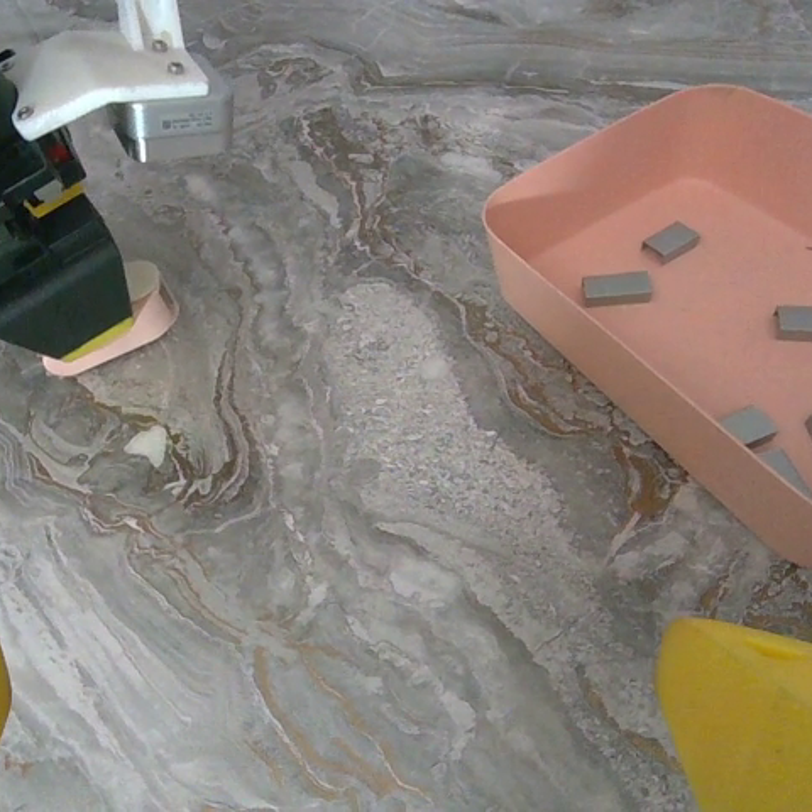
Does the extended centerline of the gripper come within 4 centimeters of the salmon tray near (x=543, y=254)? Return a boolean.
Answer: False
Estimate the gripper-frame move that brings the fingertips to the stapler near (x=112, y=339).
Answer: Left 9.1 centimeters; down 2.1 centimeters; forward 19.6 centimeters.
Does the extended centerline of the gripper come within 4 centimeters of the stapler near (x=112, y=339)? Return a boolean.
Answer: False
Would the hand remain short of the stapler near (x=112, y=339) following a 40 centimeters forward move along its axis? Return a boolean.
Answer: False
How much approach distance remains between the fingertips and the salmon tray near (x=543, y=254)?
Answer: Around 23.0 centimeters.
